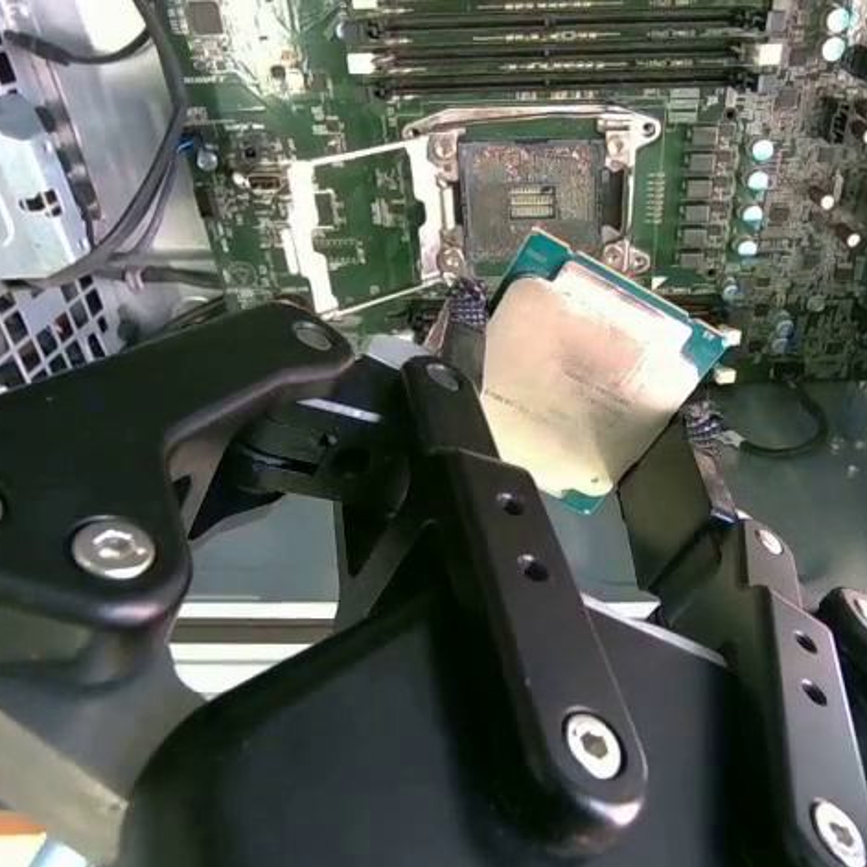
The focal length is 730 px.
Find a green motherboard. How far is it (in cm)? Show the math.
Pixel: (389, 142)
Edges: (196, 189), (864, 189)
Size in the image = 864 - 196 = 668 px
Actual size: about 27.9 cm
Depth = focal length * actual size / size in the image = 730 * 27.9 / 668 = 30.5 cm
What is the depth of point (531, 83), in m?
0.28
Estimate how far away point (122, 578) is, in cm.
6.0
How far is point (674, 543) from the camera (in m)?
0.13
